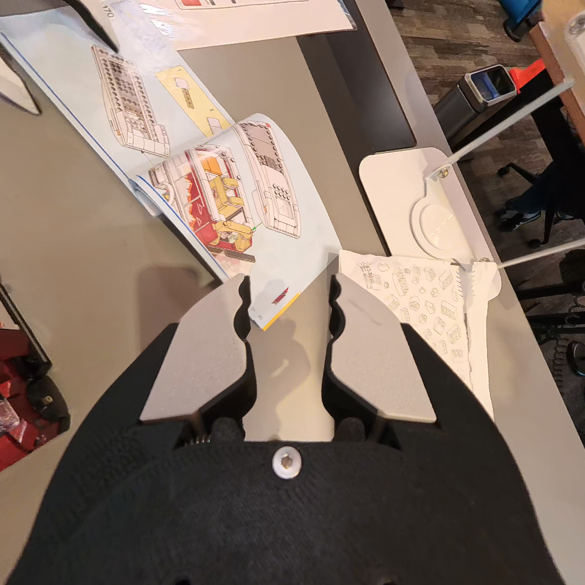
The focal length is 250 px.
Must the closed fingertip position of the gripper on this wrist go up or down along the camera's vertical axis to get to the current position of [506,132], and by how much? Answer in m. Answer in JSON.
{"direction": "up", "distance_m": 1.326}

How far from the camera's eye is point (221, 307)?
101 millimetres

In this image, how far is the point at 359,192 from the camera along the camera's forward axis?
0.975ft

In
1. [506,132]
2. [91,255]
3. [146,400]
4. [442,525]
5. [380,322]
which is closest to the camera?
[442,525]

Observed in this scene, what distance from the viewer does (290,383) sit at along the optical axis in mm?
227

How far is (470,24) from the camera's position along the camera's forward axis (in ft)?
7.225

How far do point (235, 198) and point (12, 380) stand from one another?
0.576ft

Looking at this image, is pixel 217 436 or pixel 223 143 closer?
pixel 217 436

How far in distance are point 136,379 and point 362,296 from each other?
0.088m

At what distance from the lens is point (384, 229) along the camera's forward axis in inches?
11.56

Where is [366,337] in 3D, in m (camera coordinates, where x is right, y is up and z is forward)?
(0.026, -0.016, 0.086)

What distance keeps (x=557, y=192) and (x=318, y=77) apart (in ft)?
6.110

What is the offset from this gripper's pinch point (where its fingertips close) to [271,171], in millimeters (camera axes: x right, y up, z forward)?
(-17, 95, 66)

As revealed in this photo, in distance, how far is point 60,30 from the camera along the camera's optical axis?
21.6 centimetres

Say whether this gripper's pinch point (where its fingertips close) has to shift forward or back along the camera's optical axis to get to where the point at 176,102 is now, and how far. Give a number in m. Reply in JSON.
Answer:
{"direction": "forward", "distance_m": 0.094}

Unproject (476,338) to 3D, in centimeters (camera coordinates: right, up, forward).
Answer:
(22.7, -5.6, 30.2)

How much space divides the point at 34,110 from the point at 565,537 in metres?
0.704

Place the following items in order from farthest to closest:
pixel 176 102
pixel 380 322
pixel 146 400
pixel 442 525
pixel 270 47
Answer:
1. pixel 270 47
2. pixel 176 102
3. pixel 380 322
4. pixel 146 400
5. pixel 442 525

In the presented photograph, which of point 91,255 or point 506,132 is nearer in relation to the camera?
point 91,255

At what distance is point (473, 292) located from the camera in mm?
300

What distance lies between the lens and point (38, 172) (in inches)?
7.63

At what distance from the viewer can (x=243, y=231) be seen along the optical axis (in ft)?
0.661

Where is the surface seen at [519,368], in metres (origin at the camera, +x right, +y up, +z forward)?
(0.304, -0.102, 0.329)

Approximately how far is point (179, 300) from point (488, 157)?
8.401 feet

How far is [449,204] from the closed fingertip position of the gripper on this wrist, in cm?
30.8

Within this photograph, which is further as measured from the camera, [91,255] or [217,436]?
[91,255]

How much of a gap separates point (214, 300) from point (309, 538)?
8.2cm
